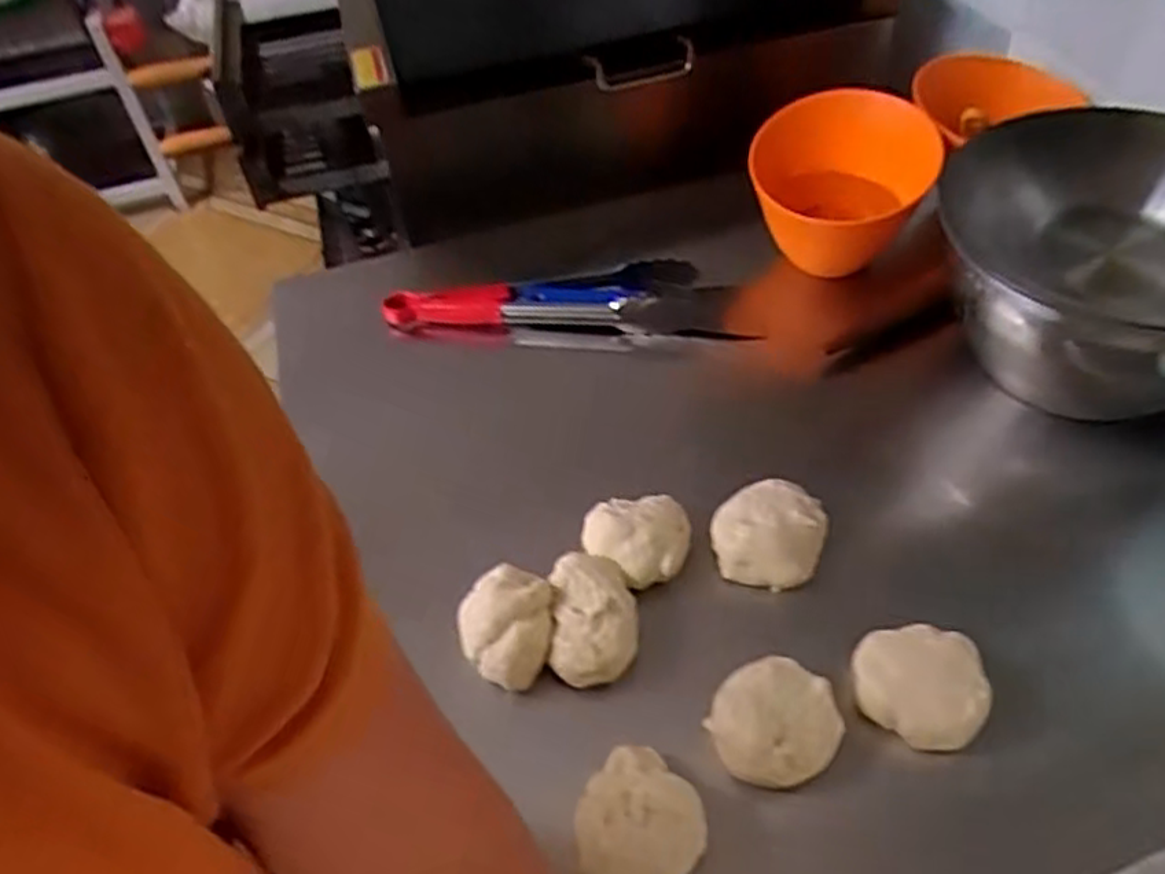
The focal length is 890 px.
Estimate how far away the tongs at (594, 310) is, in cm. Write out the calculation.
Endpoints: (382, 305), (727, 314)
True size ≈ 33.3 cm
Apparent size = √((727 − 382)² + (314 − 305)²) = 345 px
Depth = focal length × true size ÷ apparent size = 890 × 33.3 ÷ 345 = 85.9 cm
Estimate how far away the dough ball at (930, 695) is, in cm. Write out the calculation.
Endpoints: (853, 687), (991, 687)
True size ≈ 8.5 cm
Apparent size = 991 − 853 = 138 px
Depth = focal length × true size ÷ apparent size = 890 × 8.5 ÷ 138 = 54.8 cm
